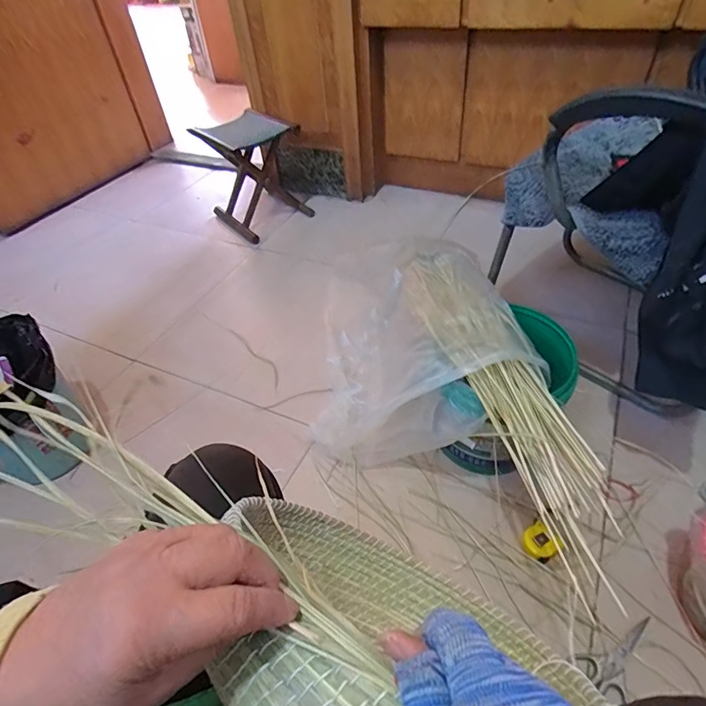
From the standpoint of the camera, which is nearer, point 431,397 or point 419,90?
point 431,397

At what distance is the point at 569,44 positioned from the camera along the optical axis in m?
1.321

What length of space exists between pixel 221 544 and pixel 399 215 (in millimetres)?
1836

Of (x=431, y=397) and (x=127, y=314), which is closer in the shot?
(x=431, y=397)

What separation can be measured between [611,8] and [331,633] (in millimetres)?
1572

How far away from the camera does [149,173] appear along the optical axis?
2188 mm

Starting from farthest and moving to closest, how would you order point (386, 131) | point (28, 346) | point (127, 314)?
point (386, 131)
point (127, 314)
point (28, 346)

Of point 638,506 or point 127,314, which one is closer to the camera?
point 638,506

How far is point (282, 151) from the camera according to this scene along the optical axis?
6.147 ft

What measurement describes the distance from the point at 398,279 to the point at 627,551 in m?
0.727

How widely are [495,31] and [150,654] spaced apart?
5.573ft

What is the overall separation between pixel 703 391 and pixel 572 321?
0.552m

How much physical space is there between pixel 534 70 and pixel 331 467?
135.3 centimetres

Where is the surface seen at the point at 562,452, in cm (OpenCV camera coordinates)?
(29.2, 13.8, 62.6)

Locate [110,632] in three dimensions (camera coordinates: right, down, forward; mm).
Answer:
(-98, 113, 181)

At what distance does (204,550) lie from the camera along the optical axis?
216mm

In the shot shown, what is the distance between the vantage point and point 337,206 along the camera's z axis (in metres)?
1.877

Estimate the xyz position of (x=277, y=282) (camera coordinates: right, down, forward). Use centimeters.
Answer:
(-25.5, -23.6, 151.3)

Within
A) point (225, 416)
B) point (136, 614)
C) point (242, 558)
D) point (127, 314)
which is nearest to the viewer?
point (136, 614)

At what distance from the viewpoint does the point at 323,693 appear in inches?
8.78

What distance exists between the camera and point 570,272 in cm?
145.6

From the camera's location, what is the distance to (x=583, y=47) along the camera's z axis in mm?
1327

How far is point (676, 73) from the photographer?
1.284 metres
